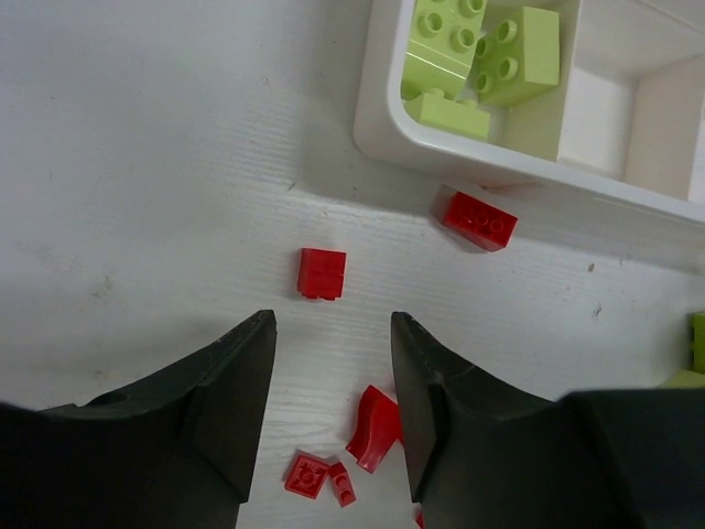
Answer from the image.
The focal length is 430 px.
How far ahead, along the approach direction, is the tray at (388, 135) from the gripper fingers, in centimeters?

4.7

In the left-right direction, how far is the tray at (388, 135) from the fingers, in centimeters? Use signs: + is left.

-1.7

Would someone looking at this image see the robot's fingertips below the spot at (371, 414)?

no

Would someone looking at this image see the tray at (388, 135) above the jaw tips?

yes

